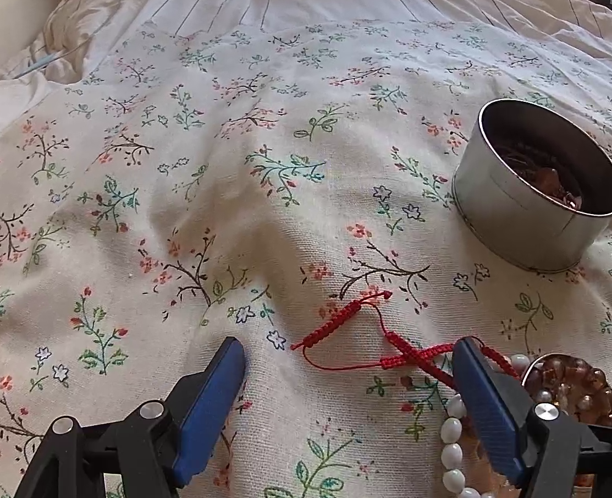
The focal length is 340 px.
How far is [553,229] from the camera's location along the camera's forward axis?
0.420 ft

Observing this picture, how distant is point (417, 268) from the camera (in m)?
0.15

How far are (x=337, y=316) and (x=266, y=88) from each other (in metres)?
0.21

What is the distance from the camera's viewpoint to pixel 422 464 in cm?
10.0

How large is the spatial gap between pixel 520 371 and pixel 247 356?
0.11 m

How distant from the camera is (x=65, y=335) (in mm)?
145

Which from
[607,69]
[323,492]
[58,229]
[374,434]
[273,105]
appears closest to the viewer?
[323,492]

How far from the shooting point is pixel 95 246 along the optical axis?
18.1 cm

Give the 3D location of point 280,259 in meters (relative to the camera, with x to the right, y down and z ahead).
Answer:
(-0.011, 0.005, 0.149)

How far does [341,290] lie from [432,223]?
0.219 ft

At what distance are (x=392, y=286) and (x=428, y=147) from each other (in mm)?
115

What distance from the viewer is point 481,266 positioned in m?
0.15

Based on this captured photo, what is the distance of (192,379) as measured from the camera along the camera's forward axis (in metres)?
0.09

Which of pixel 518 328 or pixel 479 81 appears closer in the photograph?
pixel 518 328

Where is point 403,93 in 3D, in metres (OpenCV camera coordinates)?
(0.073, -0.122, 0.237)

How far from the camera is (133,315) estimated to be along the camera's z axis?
167 mm

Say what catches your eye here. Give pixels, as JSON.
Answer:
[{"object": "white bead bracelet", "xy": [452, 446]}, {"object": "red cord bracelet", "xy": [387, 346]}]

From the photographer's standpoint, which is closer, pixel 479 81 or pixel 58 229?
pixel 58 229
